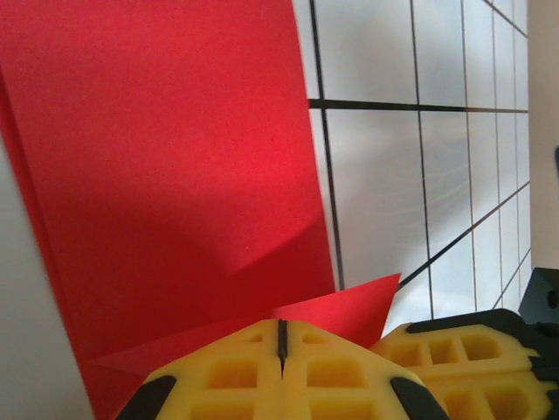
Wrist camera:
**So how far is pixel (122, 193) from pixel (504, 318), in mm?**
Around 129 mm.

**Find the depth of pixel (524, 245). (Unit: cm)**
Around 47.9 cm.

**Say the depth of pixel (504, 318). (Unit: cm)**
Around 12.0 cm.

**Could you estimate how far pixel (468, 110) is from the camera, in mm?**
Around 287 mm.

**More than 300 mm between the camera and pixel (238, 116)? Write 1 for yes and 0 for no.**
0

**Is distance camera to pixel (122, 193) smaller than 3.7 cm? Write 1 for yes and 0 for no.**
0

